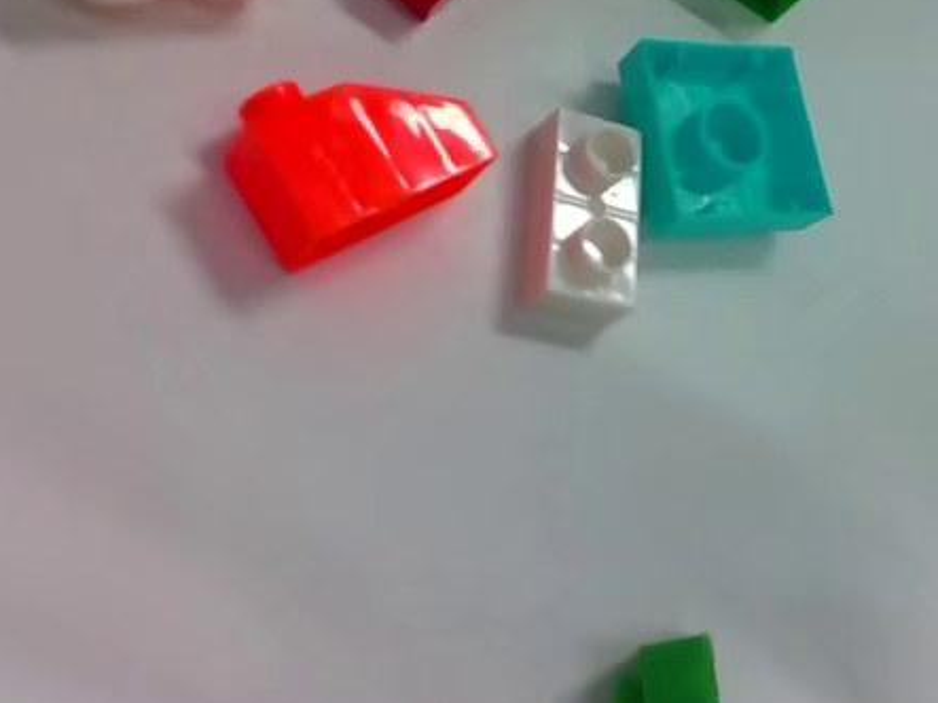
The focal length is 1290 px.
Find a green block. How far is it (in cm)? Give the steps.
Position in the image: (670, 691)
Edge pixels: (615, 681), (716, 681)
Apparent span = 716 - 615 = 101 px
Physical span ~ 1.5 cm
Distance = focal length * physical span / apparent span = 1290 * 1.5 / 101 = 19.2 cm
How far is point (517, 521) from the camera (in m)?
0.188
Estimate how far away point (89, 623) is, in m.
0.157
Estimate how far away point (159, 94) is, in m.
0.183
